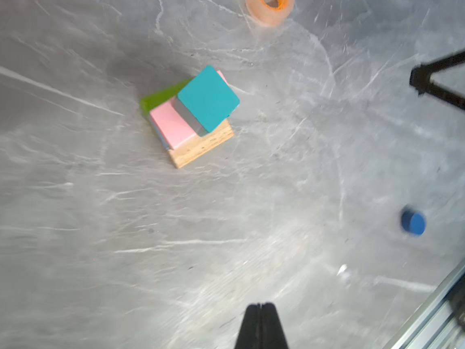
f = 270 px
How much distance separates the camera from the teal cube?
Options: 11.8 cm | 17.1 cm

17.1 cm

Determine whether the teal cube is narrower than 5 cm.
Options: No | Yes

Yes

